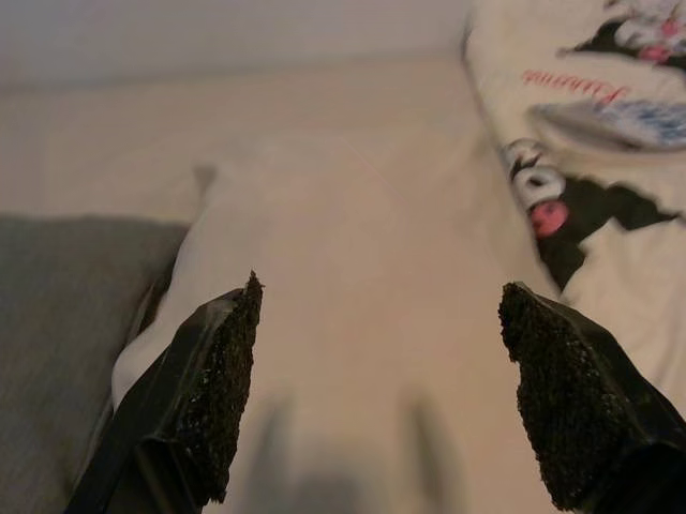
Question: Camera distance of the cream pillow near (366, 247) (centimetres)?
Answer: Approx. 31.7 centimetres.

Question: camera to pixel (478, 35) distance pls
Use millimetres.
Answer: Approx. 792 millimetres.

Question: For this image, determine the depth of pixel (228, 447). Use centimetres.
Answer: Approx. 8.3 centimetres.

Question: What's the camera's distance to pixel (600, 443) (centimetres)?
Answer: Approx. 7.1 centimetres.

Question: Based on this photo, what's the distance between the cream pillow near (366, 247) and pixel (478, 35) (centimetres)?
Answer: Approx. 65.5 centimetres.

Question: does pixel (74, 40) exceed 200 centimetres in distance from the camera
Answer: Nope.

